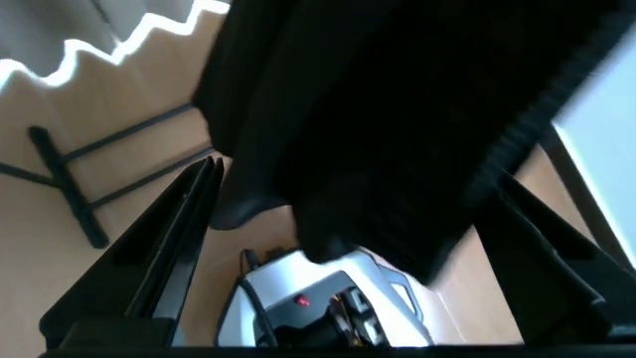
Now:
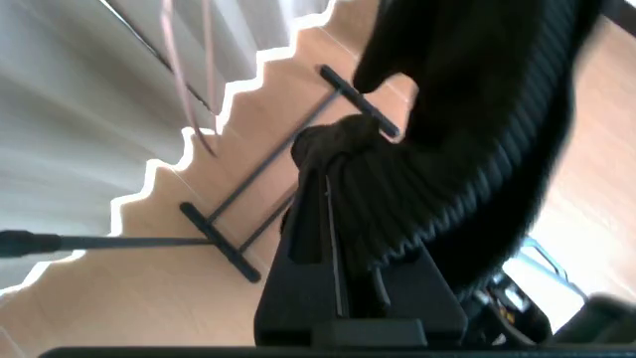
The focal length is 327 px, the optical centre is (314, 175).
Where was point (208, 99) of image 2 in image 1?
[113, 17]
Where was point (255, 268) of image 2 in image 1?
[105, 232]
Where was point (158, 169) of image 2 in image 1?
[16, 73]
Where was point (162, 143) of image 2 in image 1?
[26, 40]
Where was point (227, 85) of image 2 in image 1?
[147, 14]
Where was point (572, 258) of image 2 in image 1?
[432, 307]
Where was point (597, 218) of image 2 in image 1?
[462, 276]
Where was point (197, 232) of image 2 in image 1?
[42, 167]
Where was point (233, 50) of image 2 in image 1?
out of view
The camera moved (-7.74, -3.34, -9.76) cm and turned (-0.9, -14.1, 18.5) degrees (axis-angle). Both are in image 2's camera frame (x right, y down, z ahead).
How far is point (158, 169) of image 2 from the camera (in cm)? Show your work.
Match in image 1: (16, 73)
Lens distortion: small
Corrected for the turn = (16, 73) rotated by (0.9, 14.1, -18.5) degrees = (123, 157)
Disparity in x = 123 - 158 = -35 px
Pixels from centre = 123 - 314 = -191 px
Depth = (focal length · move right - pixels from centre · move ahead) / disparity = (327 · (-7.74) - (-191) · (-9.76)) / (-35) = (-2530.98 - 1864.16) / (-35) = -4395.14 / (-35) = 125.6 cm
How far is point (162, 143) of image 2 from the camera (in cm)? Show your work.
Match in image 1: (26, 40)
Lens distortion: small
Corrected for the turn = (26, 40) rotated by (0.9, 14.1, -18.5) degrees = (121, 128)
Disparity in x = 121 - 162 = -41 px
Pixels from centre = 121 - 314 = -193 px
Depth = (focal length · move right - pixels from centre · move ahead) / disparity = (327 · (-7.74) - (-193) · (-9.76)) / (-41) = (-2530.98 - 1883.68) / (-41) = -4414.66 / (-41) = 107.7 cm
